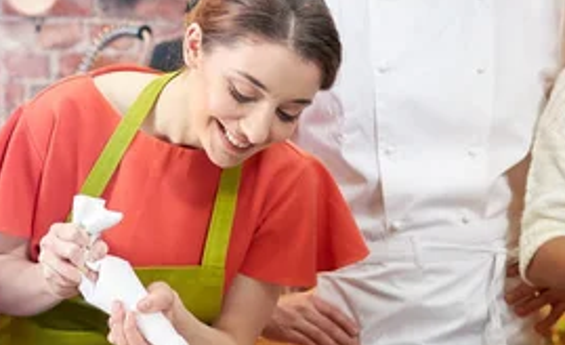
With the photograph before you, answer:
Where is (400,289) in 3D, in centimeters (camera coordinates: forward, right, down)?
(237, 20, 20)

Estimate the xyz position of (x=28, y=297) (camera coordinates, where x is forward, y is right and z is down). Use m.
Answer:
(1.90, -0.35, 0.17)

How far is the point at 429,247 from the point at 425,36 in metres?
0.37

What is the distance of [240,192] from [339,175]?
0.46 m

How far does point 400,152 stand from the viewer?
2419 mm

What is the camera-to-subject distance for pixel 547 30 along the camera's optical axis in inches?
99.3

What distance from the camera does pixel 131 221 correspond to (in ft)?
6.44

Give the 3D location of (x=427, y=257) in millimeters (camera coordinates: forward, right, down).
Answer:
(2378, 246, 144)

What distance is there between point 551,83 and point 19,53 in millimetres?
1869

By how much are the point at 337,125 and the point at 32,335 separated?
70 centimetres

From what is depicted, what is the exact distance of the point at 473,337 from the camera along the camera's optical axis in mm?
2379

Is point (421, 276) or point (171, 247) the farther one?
point (421, 276)

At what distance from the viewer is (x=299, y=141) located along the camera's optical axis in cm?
245

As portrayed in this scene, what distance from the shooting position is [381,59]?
8.04 feet

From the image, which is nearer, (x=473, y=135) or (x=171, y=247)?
(x=171, y=247)

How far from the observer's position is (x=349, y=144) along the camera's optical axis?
242 cm

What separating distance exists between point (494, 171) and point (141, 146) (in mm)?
711

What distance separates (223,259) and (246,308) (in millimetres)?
80

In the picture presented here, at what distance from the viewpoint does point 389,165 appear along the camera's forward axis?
7.88 ft

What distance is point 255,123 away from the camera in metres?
1.81

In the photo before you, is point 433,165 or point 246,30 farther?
point 433,165
